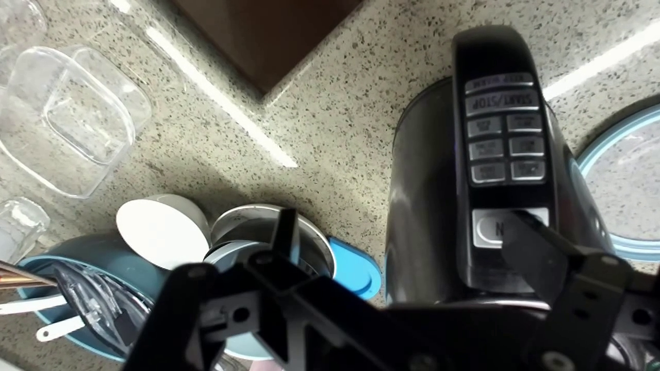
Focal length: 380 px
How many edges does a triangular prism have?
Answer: A triangular prism has nine edges.
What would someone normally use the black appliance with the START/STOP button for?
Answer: It looks like an electric kettle, which is normally used for boiling water.
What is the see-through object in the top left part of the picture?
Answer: It is a clear plastic container.
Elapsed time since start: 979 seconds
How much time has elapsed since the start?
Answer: 979 seconds have elapsed since the start.
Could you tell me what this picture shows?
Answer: A black gripper reaches over a speckled countertop holding a dark appliance with silver buttons, clear plastic containers, cups and a blue tub of utensils.
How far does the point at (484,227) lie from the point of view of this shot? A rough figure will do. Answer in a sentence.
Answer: Seen from the camera, the point at (484,227) lies at a depth of 0.17 m.
